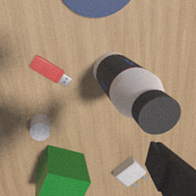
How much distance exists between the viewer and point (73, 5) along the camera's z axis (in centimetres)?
21.8

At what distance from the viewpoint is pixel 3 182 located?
0.29m

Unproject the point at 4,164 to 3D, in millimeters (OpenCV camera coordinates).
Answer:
(-134, 96, 282)

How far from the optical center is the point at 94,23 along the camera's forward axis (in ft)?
0.77

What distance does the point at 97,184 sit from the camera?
0.33 m

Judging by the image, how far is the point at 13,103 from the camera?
0.25 meters

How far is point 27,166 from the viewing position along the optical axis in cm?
29.2

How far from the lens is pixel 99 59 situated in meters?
0.25

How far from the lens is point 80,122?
282 millimetres

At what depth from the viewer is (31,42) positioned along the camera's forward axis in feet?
0.74

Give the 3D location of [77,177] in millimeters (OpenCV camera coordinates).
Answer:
(-25, 96, 252)
